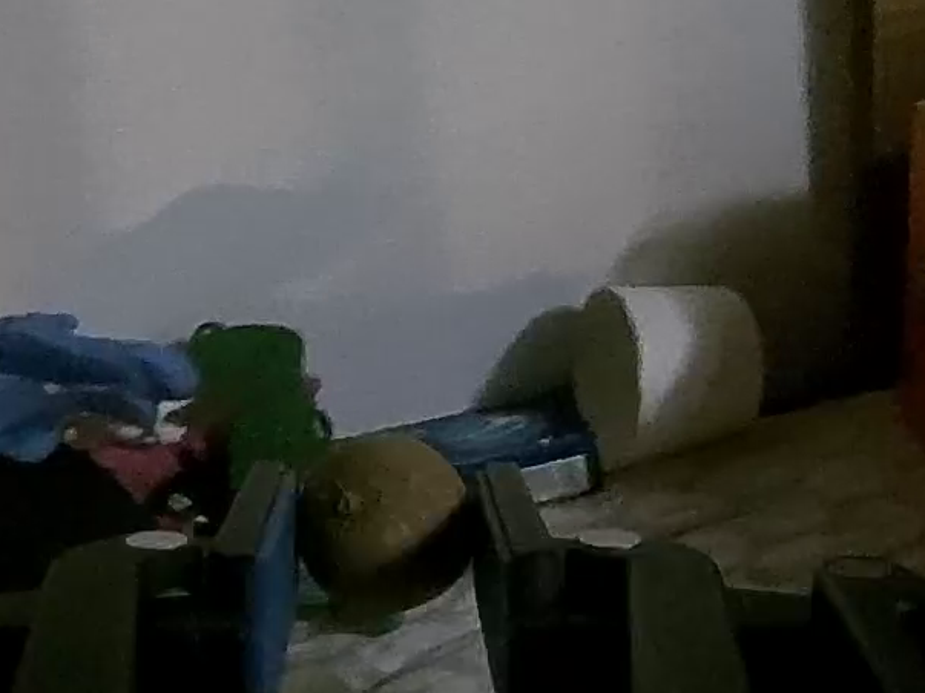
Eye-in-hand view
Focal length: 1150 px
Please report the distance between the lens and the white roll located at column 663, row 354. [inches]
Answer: 12.3 in
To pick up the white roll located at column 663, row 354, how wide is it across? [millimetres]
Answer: 57 mm
